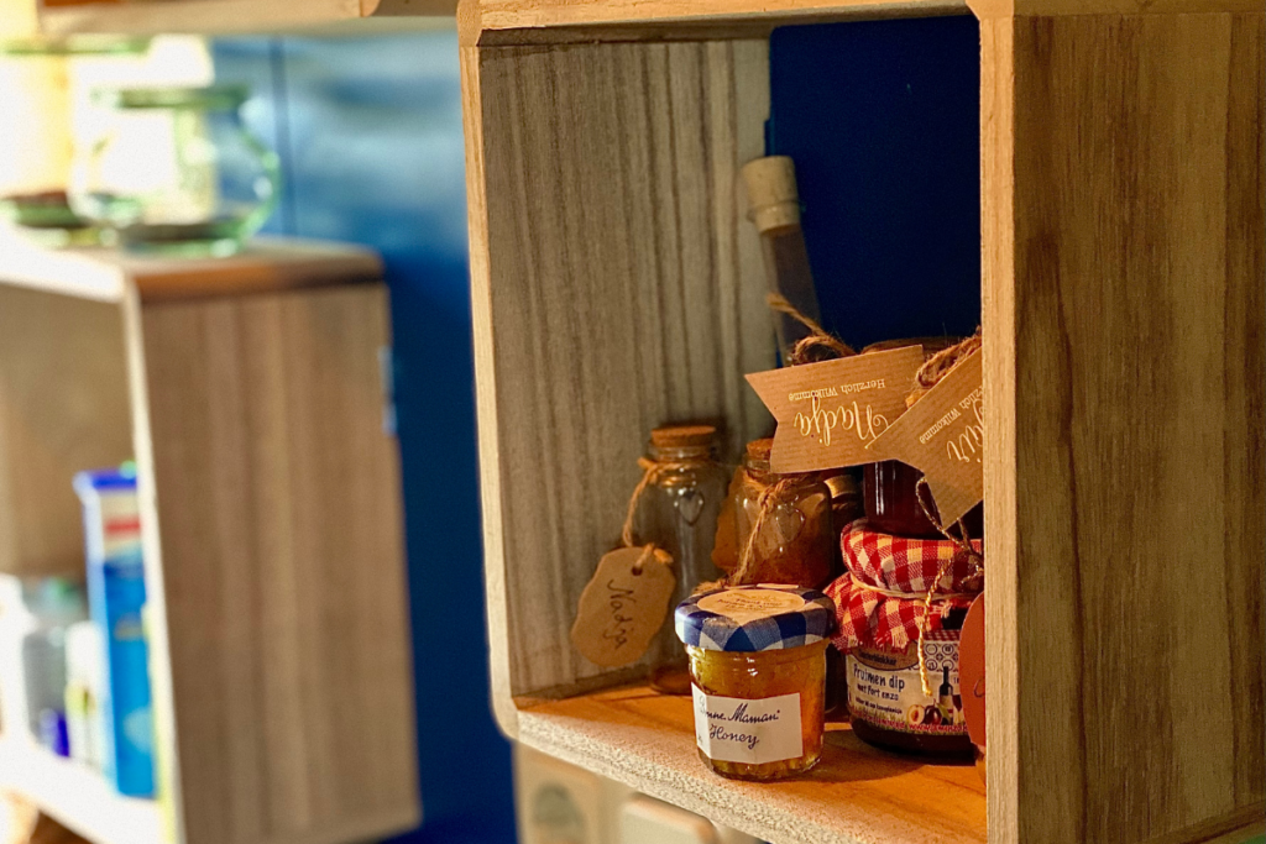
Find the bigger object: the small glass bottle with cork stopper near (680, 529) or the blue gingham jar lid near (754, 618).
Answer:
the small glass bottle with cork stopper
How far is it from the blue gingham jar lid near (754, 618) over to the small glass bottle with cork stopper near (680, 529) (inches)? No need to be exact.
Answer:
about 4 inches
